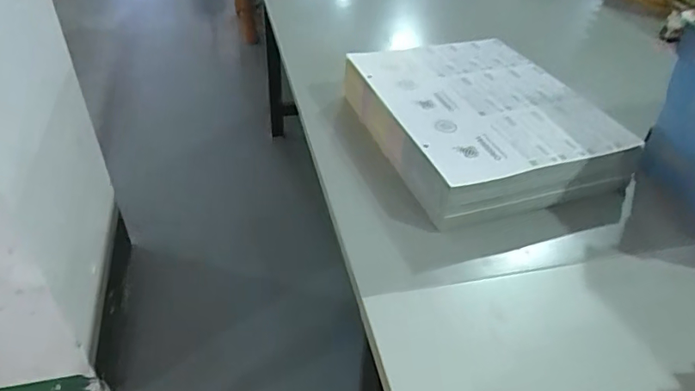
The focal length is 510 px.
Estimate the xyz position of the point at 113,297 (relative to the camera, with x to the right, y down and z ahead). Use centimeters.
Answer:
(-58.8, 25.7, 128.8)

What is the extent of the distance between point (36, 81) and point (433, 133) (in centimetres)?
89.3

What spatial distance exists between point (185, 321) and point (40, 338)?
397 millimetres

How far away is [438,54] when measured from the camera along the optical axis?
739mm

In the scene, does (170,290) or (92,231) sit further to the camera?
(170,290)

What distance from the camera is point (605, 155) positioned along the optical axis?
590mm

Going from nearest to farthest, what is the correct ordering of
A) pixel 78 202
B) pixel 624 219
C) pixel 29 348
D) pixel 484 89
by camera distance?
pixel 624 219
pixel 484 89
pixel 29 348
pixel 78 202

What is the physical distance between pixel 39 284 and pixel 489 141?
786mm

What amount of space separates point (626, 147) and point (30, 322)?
99.8 centimetres

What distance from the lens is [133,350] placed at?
123.9 cm

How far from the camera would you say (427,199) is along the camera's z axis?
57.4 cm

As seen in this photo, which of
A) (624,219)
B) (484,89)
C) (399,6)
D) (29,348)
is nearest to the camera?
(624,219)

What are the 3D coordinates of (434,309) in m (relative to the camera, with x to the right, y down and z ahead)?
(0.083, 0.108, 0.487)

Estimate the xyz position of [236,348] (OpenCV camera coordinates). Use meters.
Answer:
(-0.281, 0.385, 1.289)

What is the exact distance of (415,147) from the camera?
1.970 feet

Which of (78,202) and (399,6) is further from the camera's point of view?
(399,6)

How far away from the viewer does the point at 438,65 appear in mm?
706

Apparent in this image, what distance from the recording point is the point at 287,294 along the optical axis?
4.562ft

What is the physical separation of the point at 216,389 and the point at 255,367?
0.335ft

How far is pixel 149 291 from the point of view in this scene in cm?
133.9

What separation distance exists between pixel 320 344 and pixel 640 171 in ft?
2.850

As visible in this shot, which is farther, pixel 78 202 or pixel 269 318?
pixel 269 318

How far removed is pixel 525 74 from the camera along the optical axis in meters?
0.716
